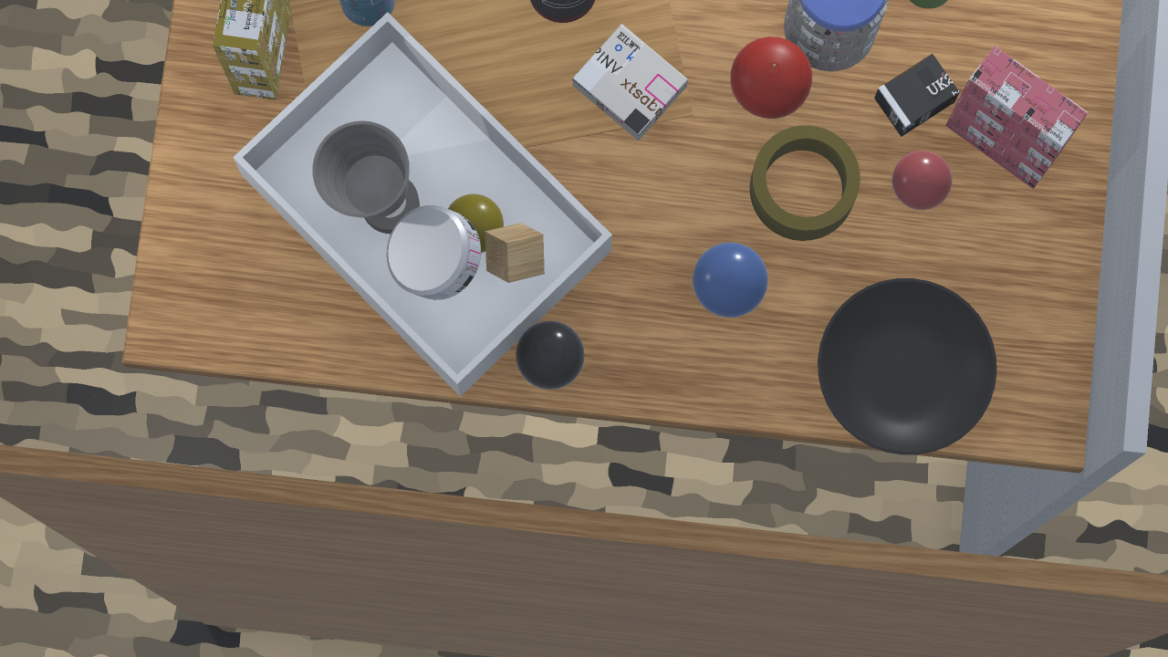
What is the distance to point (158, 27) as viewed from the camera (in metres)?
3.772

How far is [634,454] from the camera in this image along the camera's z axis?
3675 mm

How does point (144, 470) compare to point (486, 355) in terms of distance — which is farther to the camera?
point (486, 355)

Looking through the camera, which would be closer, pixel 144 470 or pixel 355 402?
pixel 144 470

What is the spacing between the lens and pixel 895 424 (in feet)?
9.022

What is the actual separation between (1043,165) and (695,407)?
0.395 metres

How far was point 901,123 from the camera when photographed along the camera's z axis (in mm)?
2776

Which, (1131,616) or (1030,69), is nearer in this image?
(1131,616)

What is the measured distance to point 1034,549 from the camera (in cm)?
365.6

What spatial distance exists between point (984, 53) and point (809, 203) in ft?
0.740

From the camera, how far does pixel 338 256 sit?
106.54 inches

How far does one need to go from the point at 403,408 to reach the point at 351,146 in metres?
0.988

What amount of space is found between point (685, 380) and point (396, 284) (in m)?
0.289

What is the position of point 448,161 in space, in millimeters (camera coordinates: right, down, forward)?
(-130, -160, 2796)

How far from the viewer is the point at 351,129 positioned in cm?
269.7

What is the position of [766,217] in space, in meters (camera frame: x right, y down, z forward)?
(0.173, -0.105, 2.760)

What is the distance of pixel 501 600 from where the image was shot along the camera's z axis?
278.2cm
